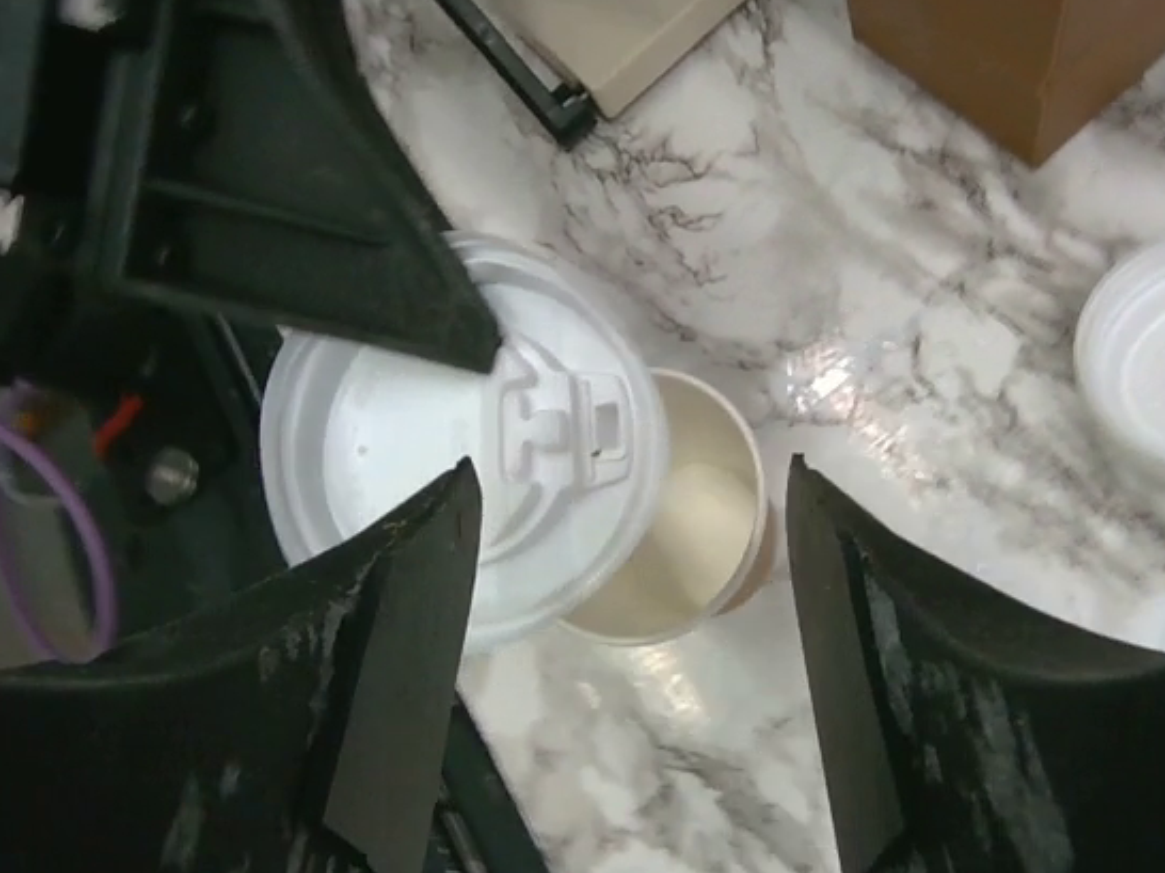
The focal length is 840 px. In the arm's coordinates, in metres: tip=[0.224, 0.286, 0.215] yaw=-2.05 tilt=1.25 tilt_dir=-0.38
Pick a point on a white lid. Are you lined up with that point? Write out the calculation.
White lid: at (562, 430)
Going straight down, the gripper lands at: (746, 570)
Offset right in the picture ~ -0.025 m
Offset up in the picture ~ 0.023 m
Picture right, in the arm's axes = (cos(yaw), sin(yaw)) = (cos(-2.05), sin(-2.05)) = (-0.461, -0.887)
Picture up, in the arm's axes = (-sin(yaw), cos(yaw)) = (0.887, -0.461)
Move = offset right * picture right + offset up * picture up = -0.025 * (-0.461, -0.887) + 0.023 * (0.887, -0.461) = (0.032, 0.012) m
Target = tip + move = (0.224, 0.286) + (0.032, 0.012) = (0.256, 0.298) m
Distance to move = sqrt(0.032**2 + 0.012**2) = 0.034 m
Lined up (within 0.02 m)? 0.034 >= 0.02, so no
